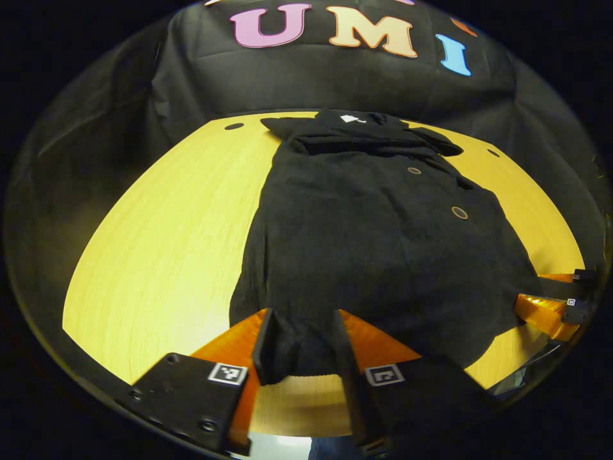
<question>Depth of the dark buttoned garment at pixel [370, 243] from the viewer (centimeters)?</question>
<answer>15.8 centimeters</answer>
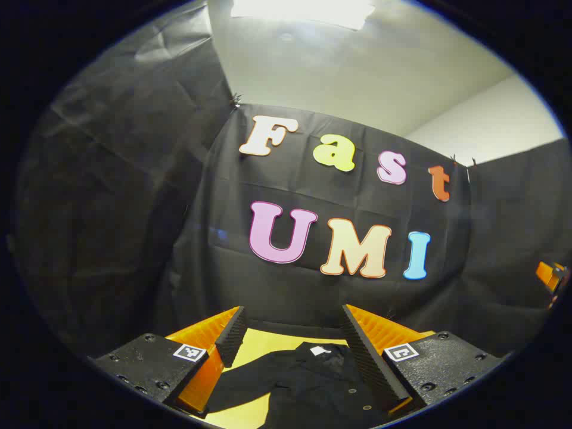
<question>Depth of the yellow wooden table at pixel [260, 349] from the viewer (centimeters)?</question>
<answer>48.1 centimeters</answer>
